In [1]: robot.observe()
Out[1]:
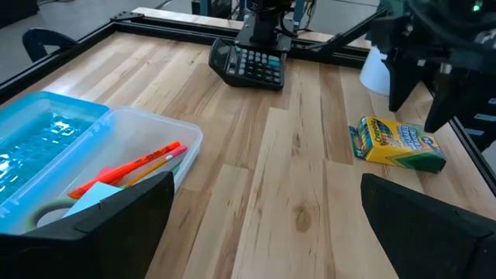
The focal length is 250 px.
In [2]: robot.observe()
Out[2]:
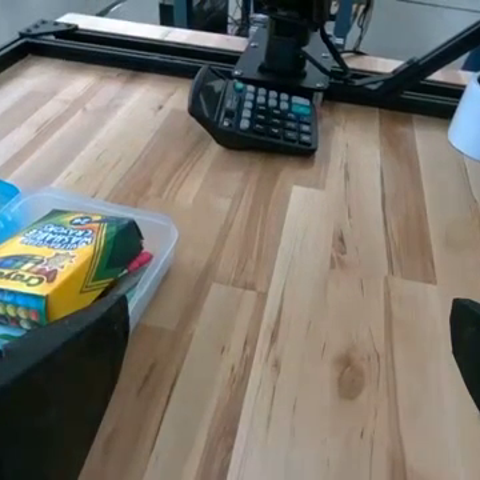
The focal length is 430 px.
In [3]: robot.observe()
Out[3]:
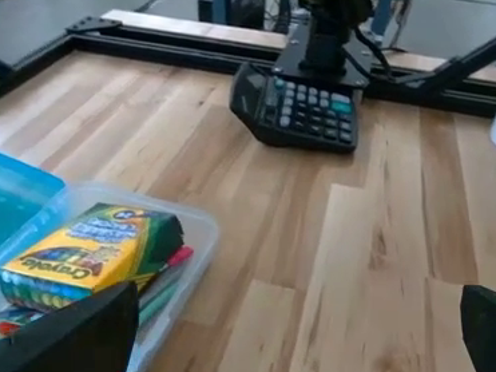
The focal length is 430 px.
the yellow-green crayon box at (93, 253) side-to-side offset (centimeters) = left by 12.3
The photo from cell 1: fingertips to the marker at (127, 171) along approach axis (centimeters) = 16.7
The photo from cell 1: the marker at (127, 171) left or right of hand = left
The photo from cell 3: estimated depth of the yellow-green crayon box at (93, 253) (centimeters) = 27.5
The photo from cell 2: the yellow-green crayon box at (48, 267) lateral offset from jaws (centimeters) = left by 13.9
